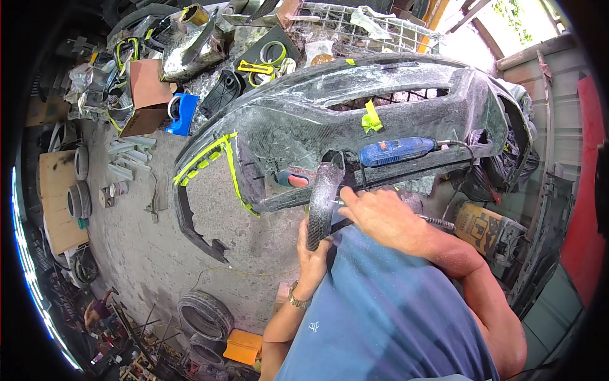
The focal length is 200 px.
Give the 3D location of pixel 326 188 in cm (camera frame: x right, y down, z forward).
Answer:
(2.3, -0.2, 35.2)

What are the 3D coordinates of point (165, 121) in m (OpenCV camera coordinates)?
(-0.647, -0.298, 0.628)

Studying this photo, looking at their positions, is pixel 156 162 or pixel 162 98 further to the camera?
pixel 156 162

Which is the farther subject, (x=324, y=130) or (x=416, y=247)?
(x=324, y=130)

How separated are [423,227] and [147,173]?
234.7cm

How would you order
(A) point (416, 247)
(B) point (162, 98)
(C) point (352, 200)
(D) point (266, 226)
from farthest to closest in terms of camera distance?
(D) point (266, 226) > (B) point (162, 98) > (C) point (352, 200) > (A) point (416, 247)

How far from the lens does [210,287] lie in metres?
1.688

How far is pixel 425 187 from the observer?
1.750 ft

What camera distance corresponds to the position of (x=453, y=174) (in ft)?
4.262

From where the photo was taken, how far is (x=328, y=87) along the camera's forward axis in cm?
41.7

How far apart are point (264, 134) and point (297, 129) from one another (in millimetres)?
90

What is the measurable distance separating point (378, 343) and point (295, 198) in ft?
1.308

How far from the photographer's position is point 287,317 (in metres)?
0.341

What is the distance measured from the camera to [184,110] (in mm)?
546

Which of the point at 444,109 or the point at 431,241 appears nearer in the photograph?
the point at 431,241

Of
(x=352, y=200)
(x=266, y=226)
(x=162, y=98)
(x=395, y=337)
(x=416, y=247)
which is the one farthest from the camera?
(x=266, y=226)

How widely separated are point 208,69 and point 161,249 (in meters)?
2.171

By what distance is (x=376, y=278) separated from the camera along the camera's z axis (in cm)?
26.6

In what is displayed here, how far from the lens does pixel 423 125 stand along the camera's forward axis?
0.399m

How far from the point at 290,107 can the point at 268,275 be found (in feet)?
5.054

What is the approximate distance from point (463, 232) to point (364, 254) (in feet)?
4.581

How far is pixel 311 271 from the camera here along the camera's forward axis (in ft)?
1.052

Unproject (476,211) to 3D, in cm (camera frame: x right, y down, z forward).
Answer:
(122.9, 16.8, 108.2)
